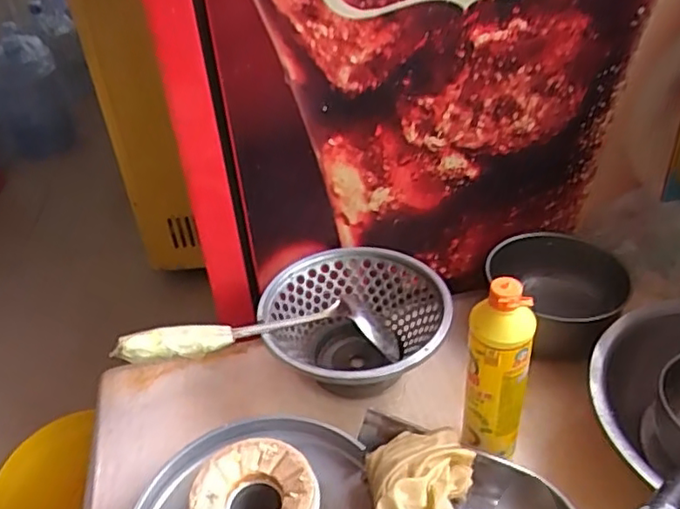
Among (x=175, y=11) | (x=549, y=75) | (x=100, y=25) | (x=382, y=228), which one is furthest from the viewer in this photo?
(x=100, y=25)

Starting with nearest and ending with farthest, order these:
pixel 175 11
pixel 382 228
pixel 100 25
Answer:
1. pixel 175 11
2. pixel 382 228
3. pixel 100 25

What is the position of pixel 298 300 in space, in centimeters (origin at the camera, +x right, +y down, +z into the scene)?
(-5.4, 5.9, 82.2)

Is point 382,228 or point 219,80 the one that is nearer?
point 219,80

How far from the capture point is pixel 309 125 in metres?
0.76

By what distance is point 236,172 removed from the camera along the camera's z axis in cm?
77.0

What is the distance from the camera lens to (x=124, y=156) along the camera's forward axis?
165.9 cm

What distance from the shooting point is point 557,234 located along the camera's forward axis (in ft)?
2.89

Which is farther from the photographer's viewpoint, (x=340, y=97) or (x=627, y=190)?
(x=627, y=190)

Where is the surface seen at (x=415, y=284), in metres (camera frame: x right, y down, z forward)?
(0.098, 0.039, 0.823)

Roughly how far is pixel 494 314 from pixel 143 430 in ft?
1.44

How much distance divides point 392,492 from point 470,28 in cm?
50.0

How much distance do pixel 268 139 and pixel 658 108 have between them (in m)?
0.53

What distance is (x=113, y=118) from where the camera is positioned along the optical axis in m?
1.62

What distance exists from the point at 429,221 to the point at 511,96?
0.622 ft

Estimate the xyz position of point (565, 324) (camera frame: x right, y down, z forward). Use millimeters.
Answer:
(265, 82, 745)

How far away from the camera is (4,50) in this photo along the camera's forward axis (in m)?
2.45

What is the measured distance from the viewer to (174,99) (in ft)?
2.58

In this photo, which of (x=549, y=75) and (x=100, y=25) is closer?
(x=549, y=75)

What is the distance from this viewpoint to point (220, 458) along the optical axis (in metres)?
0.56

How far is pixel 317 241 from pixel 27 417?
6.420 feet

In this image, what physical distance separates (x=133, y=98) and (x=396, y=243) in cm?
94.9

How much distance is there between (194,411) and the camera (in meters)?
0.78
